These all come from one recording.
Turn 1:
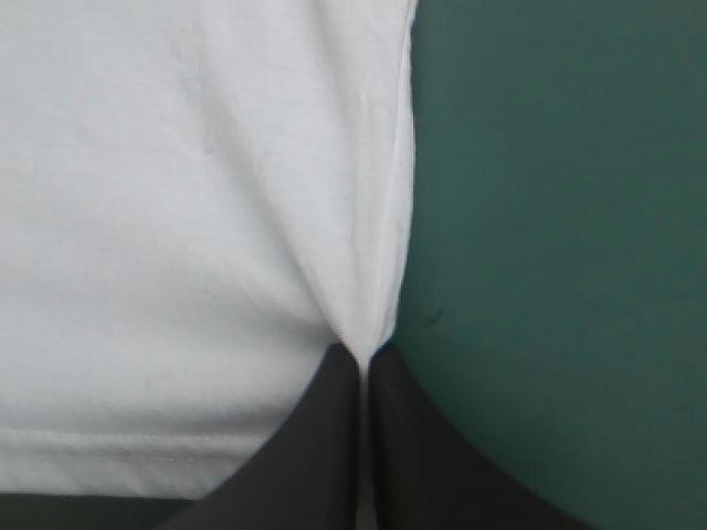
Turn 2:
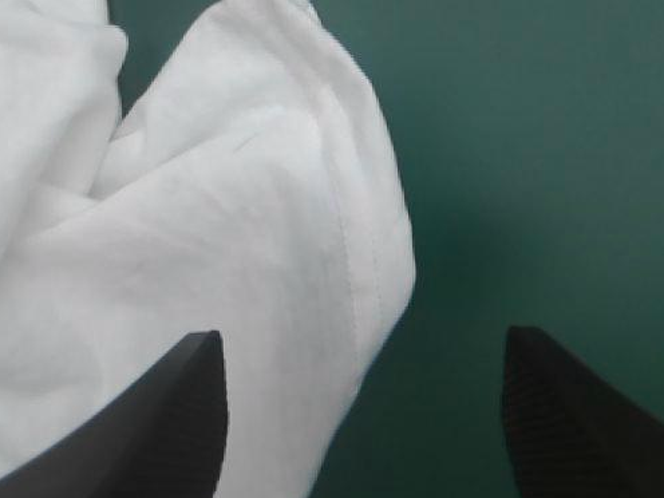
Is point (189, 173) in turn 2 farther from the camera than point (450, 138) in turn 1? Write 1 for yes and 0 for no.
0
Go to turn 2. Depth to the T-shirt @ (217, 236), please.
187 millimeters
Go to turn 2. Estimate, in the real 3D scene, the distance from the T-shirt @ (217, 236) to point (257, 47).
54 millimeters
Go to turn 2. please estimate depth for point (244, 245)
185 millimeters
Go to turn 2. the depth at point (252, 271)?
186 millimeters
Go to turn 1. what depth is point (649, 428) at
189 millimeters
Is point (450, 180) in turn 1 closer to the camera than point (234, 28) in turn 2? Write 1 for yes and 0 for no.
0
